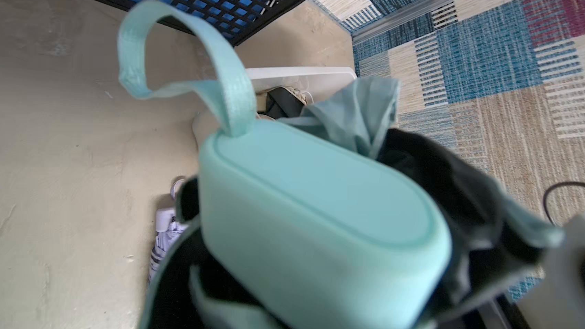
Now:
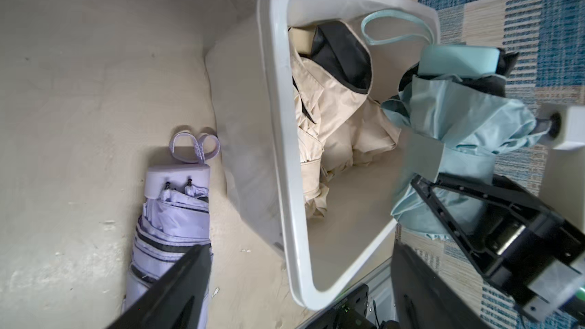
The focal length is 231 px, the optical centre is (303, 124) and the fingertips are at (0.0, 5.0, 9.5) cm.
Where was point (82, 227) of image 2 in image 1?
[112, 261]
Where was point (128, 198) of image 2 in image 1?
[143, 236]
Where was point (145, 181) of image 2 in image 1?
[155, 220]
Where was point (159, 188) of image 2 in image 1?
[168, 222]
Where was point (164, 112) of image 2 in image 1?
[165, 168]
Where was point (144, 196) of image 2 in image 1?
[156, 232]
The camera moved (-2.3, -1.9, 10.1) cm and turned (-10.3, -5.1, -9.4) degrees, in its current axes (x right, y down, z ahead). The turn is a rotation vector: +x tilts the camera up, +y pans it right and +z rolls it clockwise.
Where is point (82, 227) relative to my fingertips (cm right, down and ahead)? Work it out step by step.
Same point in image 1: (112, 261)
Lens distortion: small
Corrected for the turn = (112, 261) rotated by (10.3, 5.1, 9.4) degrees = (142, 177)
Parallax in x = 142 - 82 = 60 px
Pixels from centre = 142 - 303 = -161 px
Depth = (focal length × move right - pixels from centre × move ahead) / parallax = (231 × (-2.3) - (-161) × 10.1) / 60 = (-531.3 - (-1626.1)) / 60 = 1094.8 / 60 = 18.2 cm
Right of the camera ≈ -17.4 cm
Down from the camera ≈ 7.7 cm
Offset = (right, down, depth) - fingertips = (-17.4, 7.7, 18.2) - (0.0, 5.0, 9.5) = (-17.4, 2.7, 8.7) cm
Between the fingers? no
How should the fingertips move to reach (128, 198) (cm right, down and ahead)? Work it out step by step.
Same point in image 1: (143, 236)
Lens distortion: small
Corrected for the turn = (143, 236) rotated by (10.3, 5.1, 9.4) degrees = (168, 162)
Parallax in x = 168 - 128 = 40 px
Pixels from centre = 168 - 303 = -135 px
Depth = (focal length × move right - pixels from centre × move ahead) / parallax = (231 × (-2.3) - (-135) × 10.1) / 40 = (-531.3 - (-1363.5)) / 40 = 832.2 / 40 = 20.8 cm
Right of the camera ≈ -15.8 cm
Down from the camera ≈ 6.2 cm
Offset = (right, down, depth) - fingertips = (-15.8, 6.2, 20.8) - (0.0, 5.0, 9.5) = (-15.8, 1.2, 11.3) cm
Between the fingers? no
